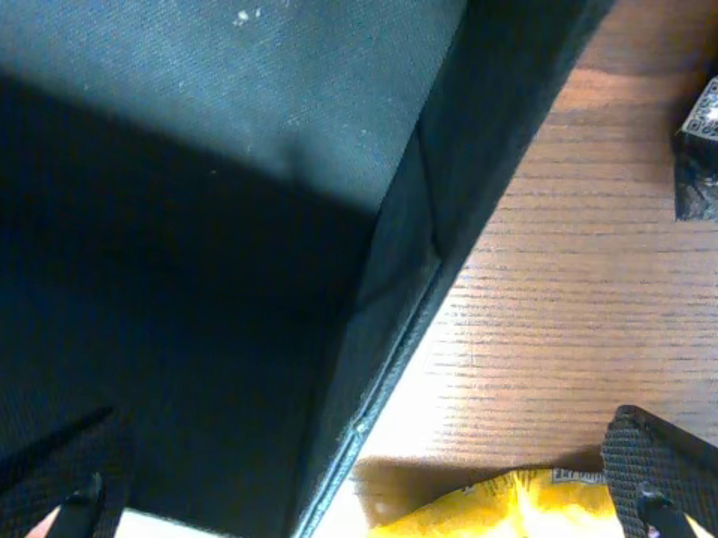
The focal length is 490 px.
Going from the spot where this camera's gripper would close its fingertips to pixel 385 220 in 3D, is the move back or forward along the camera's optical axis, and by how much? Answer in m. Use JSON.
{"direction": "forward", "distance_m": 0.034}

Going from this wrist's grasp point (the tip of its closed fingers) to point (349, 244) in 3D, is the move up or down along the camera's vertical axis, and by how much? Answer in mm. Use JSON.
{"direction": "up", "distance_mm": 42}

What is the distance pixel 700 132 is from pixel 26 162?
0.188 m

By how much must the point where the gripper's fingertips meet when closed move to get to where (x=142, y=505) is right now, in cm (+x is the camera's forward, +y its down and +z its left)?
(1.2, 1.8, 4.9)

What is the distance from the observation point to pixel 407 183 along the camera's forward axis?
0.114m

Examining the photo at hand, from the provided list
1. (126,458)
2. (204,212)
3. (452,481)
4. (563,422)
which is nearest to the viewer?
(126,458)

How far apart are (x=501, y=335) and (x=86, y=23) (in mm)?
154

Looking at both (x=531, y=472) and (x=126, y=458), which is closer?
(x=126, y=458)

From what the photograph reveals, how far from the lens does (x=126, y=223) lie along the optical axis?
15.4 centimetres

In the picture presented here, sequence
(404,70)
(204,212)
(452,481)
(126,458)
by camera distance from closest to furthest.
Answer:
(126,458) < (404,70) < (204,212) < (452,481)

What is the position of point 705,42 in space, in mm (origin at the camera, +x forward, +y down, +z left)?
(117, -56, -86)

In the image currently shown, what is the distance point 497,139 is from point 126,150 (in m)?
0.118

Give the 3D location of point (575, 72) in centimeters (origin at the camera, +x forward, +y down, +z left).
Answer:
(12.3, -5.1, -5.6)

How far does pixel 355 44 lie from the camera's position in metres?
0.123

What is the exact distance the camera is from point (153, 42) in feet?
0.415

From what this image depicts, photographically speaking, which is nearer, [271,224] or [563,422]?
[271,224]

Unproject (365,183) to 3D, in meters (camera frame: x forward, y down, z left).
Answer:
(0.142, -0.025, -0.002)

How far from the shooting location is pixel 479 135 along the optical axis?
72mm

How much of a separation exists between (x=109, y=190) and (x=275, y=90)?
0.062m

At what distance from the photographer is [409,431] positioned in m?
0.196

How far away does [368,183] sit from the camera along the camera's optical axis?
14.2cm

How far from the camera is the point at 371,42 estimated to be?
12.3cm

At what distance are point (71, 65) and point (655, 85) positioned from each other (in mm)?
155

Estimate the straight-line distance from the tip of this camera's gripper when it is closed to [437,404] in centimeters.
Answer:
9.8

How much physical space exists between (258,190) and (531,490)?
6.33 inches

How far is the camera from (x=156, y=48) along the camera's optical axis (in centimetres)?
12.7

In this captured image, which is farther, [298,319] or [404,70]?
[298,319]
